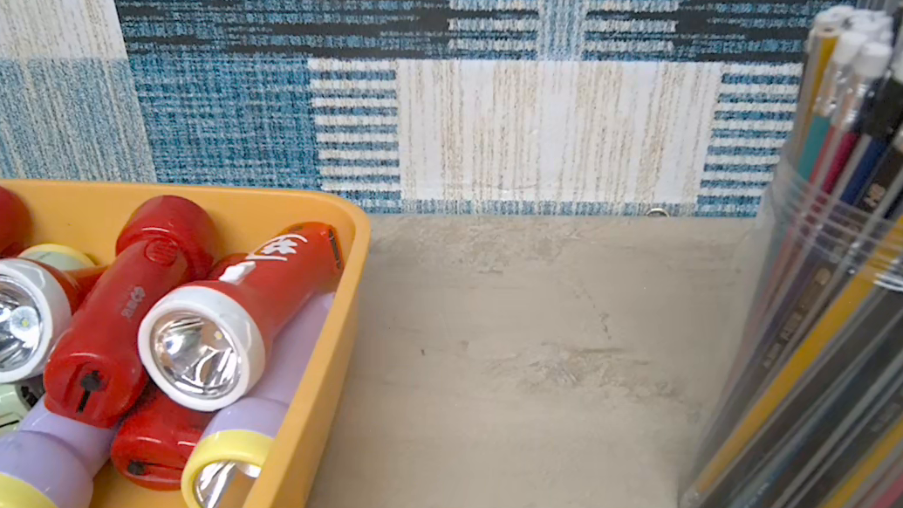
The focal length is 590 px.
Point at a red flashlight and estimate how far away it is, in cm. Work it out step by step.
Position in the image: (165, 245)
Opposite edges: (70, 417), (194, 204)
Apparent span = √((194 − 70)² + (417 − 204)²) = 246 px
Actual span ≈ 12.0 cm
Depth = focal length × actual span / apparent span = 590 × 12.0 / 246 = 28.8 cm
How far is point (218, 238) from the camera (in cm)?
33.5
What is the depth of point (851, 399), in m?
0.17
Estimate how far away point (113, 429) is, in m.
0.25
